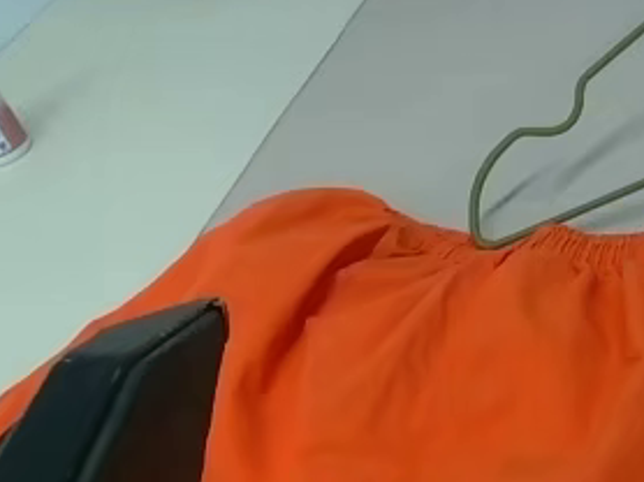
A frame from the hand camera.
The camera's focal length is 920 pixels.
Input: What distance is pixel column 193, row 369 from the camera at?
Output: 96 mm.
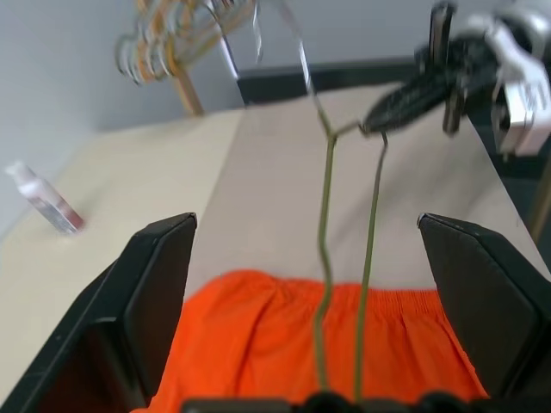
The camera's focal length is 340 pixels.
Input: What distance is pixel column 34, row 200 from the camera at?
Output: 501 mm.
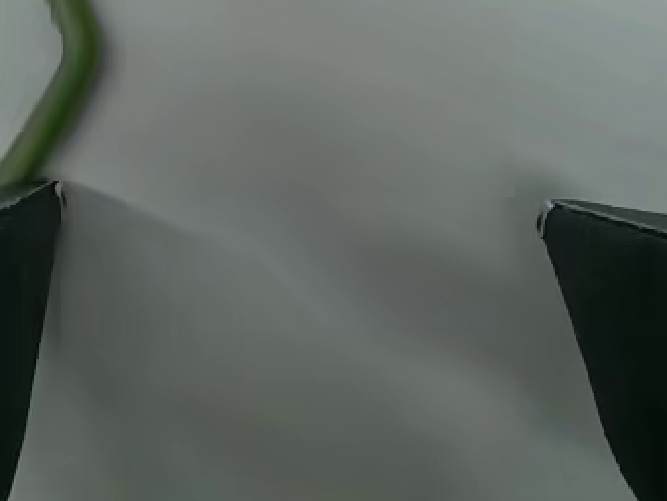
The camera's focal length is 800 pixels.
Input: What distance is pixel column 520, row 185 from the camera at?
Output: 117 mm.
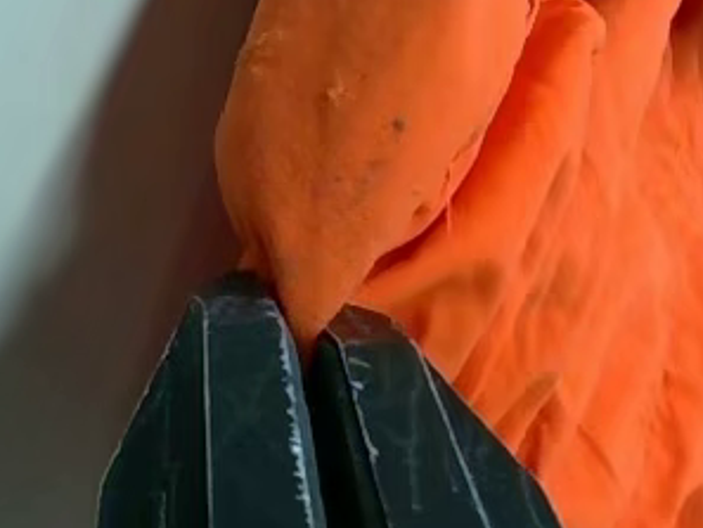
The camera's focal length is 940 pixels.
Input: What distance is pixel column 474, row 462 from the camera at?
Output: 69 mm.
